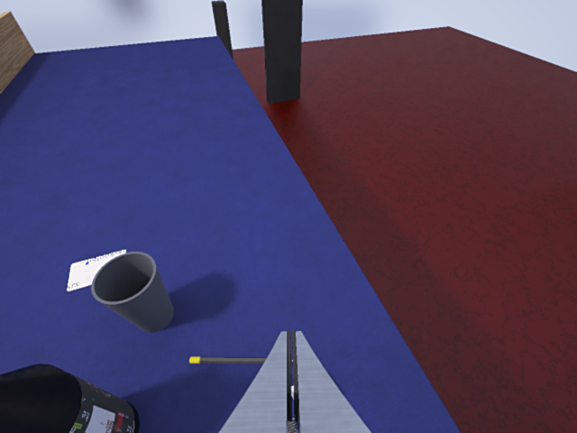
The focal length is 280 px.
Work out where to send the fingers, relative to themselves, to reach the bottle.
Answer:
left by 17.2 cm; down by 10.3 cm; forward by 6.1 cm
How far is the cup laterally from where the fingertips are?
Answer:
left by 21.4 cm
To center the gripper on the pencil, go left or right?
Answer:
left
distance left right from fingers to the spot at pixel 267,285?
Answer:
left by 3.3 cm
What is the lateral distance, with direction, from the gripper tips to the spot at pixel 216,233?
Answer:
left by 13.1 cm
